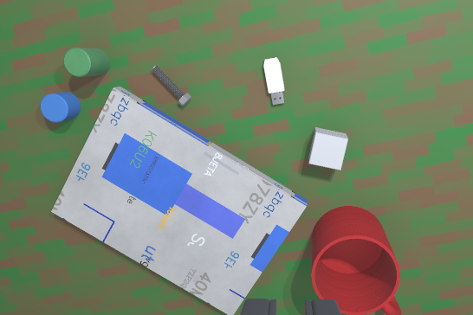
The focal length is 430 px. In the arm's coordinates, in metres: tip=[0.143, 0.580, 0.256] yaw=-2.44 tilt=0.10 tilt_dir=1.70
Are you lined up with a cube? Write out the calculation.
Cube: pixel (327, 149)
Where the gripper would land: (303, 151)
Offset right in the image: about 0.023 m
Offset up in the image: about 0.009 m
Image right, in the arm's axes = (cos(yaw), sin(yaw)) = (cos(-2.44), sin(-2.44)) = (-0.764, -0.645)
Image up, in the arm's axes = (-sin(yaw), cos(yaw)) = (0.645, -0.764)
Move = offset right * image right + offset up * image up = 0.023 * (-0.764, -0.645) + 0.009 * (0.645, -0.764) = (-0.012, -0.022) m
Target = tip + move = (0.143, 0.580) + (-0.012, -0.022) = (0.131, 0.558) m
Distance to move = sqrt((-0.012)^2 + (-0.022)^2) = 0.025 m
Lined up (within 0.02 m)? 0.025 >= 0.02, so no
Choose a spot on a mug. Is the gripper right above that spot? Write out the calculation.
Mug: pixel (354, 262)
Where the gripper would land: (303, 151)
Offset right in the image: about 0.057 m
Offset up in the image: about -0.123 m
Image right, in the arm's axes = (cos(yaw), sin(yaw)) = (cos(-2.44), sin(-2.44)) = (-0.764, -0.645)
Image up, in the arm's axes = (-sin(yaw), cos(yaw)) = (0.645, -0.764)
Move = offset right * image right + offset up * image up = 0.057 * (-0.764, -0.645) + (-0.123) * (0.645, -0.764) = (-0.123, 0.057) m
Target = tip + move = (0.143, 0.580) + (-0.123, 0.057) = (0.020, 0.637) m
Distance to move = sqrt((-0.123)^2 + 0.057^2) = 0.136 m
Lined up (within 0.02 m)? 0.136 >= 0.02, so no
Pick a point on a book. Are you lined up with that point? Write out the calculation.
Book: pixel (177, 202)
Where the gripper would land: (303, 151)
Offset right in the image: about -0.133 m
Offset up in the image: about -0.053 m
Image right, in the arm's axes = (cos(yaw), sin(yaw)) = (cos(-2.44), sin(-2.44)) = (-0.764, -0.645)
Image up, in the arm's axes = (-sin(yaw), cos(yaw)) = (0.645, -0.764)
Move = offset right * image right + offset up * image up = -0.133 * (-0.764, -0.645) + (-0.053) * (0.645, -0.764) = (0.067, 0.126) m
Target = tip + move = (0.143, 0.580) + (0.067, 0.126) = (0.210, 0.706) m
Distance to move = sqrt(0.067^2 + 0.126^2) = 0.143 m
Lined up (within 0.02 m)? 0.143 >= 0.02, so no
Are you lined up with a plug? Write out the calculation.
Plug: pixel (275, 80)
Where the gripper would land: (303, 151)
Offset right in the image: about -0.030 m
Offset up in the image: about 0.073 m
Image right, in the arm's axes = (cos(yaw), sin(yaw)) = (cos(-2.44), sin(-2.44)) = (-0.764, -0.645)
Image up, in the arm's axes = (-sin(yaw), cos(yaw)) = (0.645, -0.764)
Move = offset right * image right + offset up * image up = -0.030 * (-0.764, -0.645) + 0.073 * (0.645, -0.764) = (0.070, -0.036) m
Target = tip + move = (0.143, 0.580) + (0.070, -0.036) = (0.213, 0.544) m
Distance to move = sqrt(0.070^2 + (-0.036)^2) = 0.079 m
Lined up (within 0.02 m)? 0.079 >= 0.02, so no
